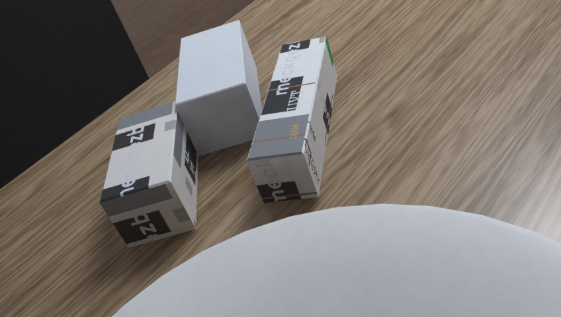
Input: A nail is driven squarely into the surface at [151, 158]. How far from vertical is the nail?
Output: About 0 deg
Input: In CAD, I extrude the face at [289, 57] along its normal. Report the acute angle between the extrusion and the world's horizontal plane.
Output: About 90 deg
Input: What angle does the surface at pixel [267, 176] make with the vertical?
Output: About 0 deg
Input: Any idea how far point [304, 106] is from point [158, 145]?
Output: About 7.0 cm
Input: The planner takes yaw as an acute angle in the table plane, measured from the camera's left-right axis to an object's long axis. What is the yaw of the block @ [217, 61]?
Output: About 84 deg
